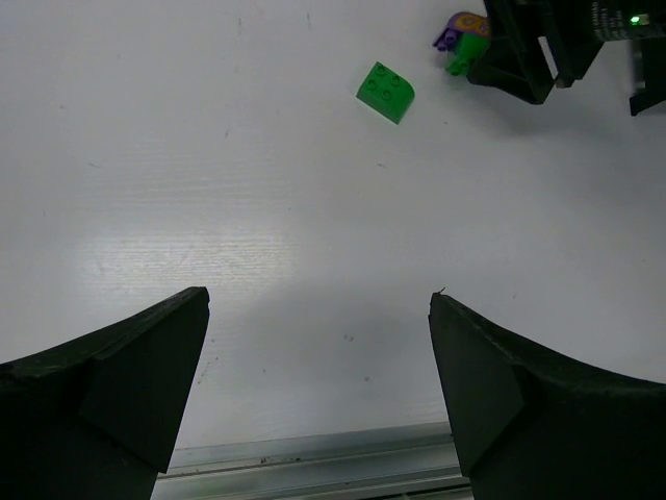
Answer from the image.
- Let's figure out how wide the green lego at pixel (387, 93) is. Use m.
- ~0.046 metres.
- Depth estimate for the green lego at pixel (387, 93), please. Use m.
- ~0.366 metres.
